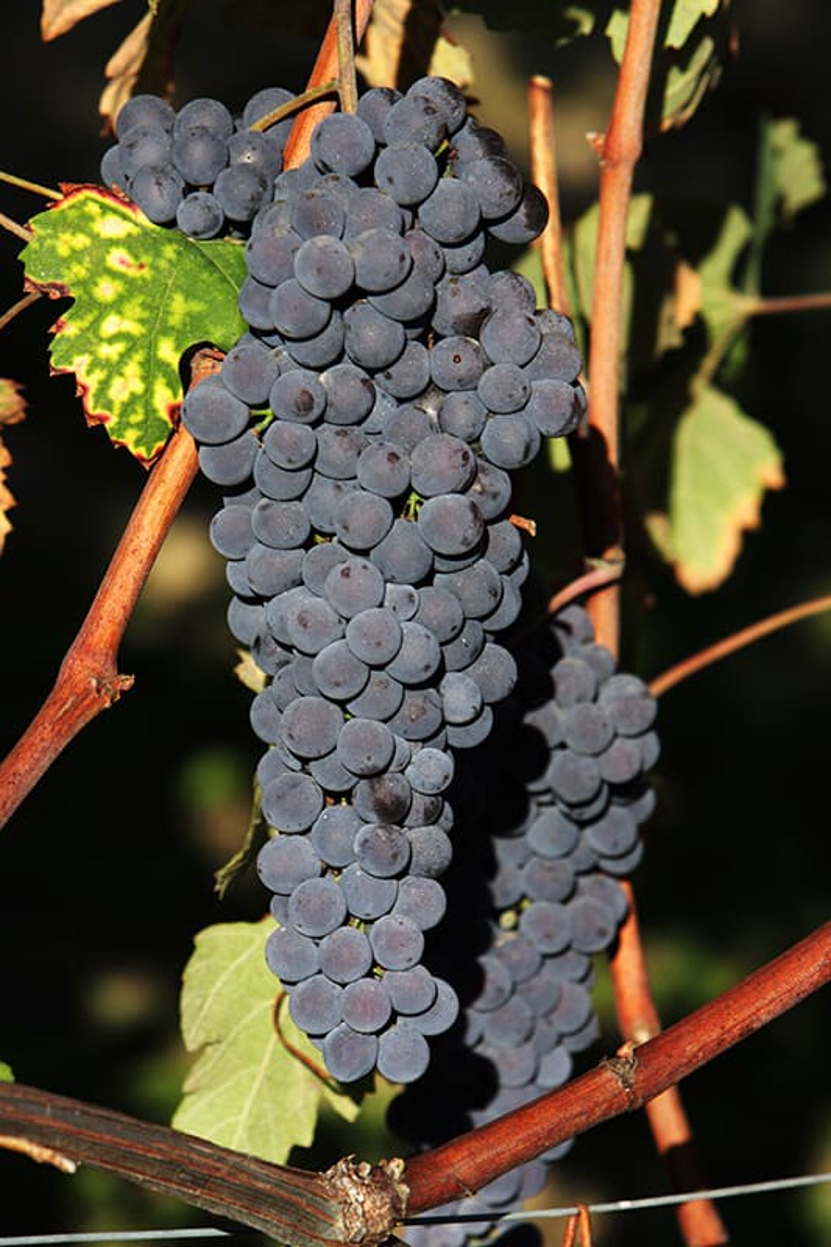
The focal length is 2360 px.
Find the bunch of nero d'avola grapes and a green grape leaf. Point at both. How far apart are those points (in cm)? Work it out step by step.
Bunch of nero d'avola grapes: pixel (382, 538), depth ≈ 57.0 cm
Green grape leaf: pixel (130, 307), depth ≈ 59.2 cm
Difference in the image plane ≈ 8.7 cm
Depth difference = 59.2 - 57.0 = 2.2 cm
Straight-line distance = sqrt(difference in the image plane^2 + depth difference^2) = sqrt(8.7^2 + 2.2^2) = 9.0 cm
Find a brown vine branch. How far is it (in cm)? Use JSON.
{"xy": [621, 1079], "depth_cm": 58.7}
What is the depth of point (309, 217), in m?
0.564
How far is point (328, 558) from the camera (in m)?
0.574
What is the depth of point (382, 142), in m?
0.580
